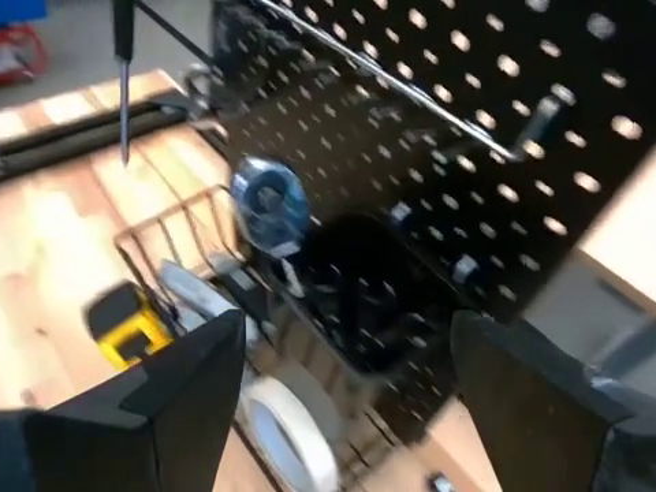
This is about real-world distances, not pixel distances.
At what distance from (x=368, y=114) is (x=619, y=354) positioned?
5.040ft

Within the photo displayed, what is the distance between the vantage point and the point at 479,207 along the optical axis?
221 millimetres

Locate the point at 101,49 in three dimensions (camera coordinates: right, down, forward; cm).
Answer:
(-133.5, -115.7, 253.3)

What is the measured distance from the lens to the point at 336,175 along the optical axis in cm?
30.1

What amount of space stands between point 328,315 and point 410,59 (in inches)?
5.64

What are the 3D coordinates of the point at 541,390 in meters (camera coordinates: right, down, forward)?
(0.034, 0.023, 0.073)

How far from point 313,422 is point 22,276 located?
1.362 ft

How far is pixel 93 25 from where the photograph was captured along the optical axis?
273.1 cm

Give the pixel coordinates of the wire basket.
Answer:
[190,233]

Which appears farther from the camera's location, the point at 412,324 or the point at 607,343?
the point at 607,343

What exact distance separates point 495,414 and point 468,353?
0.015 m

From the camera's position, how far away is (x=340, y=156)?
29.0 centimetres

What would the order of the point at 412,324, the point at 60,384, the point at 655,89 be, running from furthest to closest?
the point at 60,384, the point at 412,324, the point at 655,89

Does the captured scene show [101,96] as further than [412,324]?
Yes

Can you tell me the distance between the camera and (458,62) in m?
0.200

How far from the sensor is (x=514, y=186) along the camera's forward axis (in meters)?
0.202

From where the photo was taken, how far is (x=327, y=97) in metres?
0.277

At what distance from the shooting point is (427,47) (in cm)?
21.0
